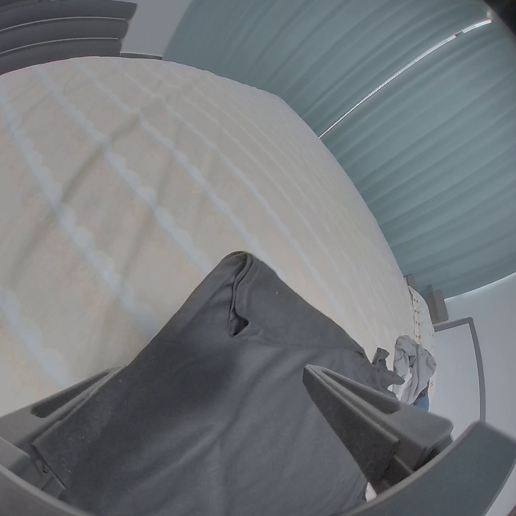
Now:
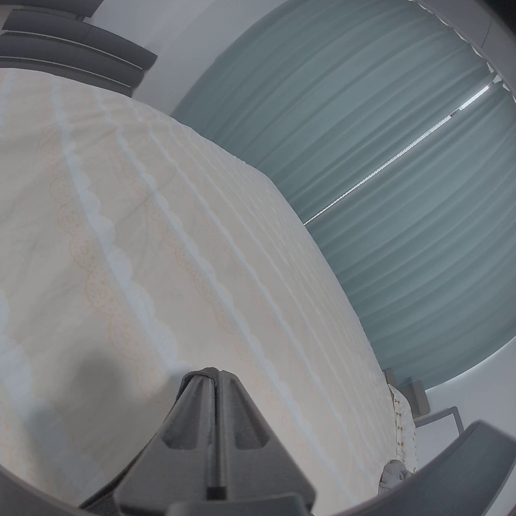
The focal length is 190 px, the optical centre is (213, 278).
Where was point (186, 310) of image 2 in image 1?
[253, 178]
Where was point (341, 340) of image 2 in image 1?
[348, 222]
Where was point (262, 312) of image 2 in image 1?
[287, 186]
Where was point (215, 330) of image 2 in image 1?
[266, 187]
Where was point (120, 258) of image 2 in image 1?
[223, 157]
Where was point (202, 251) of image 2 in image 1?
[251, 155]
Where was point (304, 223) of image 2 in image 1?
[320, 136]
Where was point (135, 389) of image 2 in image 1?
[244, 200]
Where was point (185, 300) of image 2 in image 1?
[251, 174]
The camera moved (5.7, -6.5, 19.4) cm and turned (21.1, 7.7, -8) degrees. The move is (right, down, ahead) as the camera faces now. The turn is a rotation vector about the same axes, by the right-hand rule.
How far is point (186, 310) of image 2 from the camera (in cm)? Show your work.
Same point in image 1: (253, 178)
Lens distortion: too large to triangulate
Depth: about 13.8 cm
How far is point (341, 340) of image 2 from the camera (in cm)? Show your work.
Same point in image 1: (348, 222)
Lens distortion: too large to triangulate
Depth: about 38.6 cm
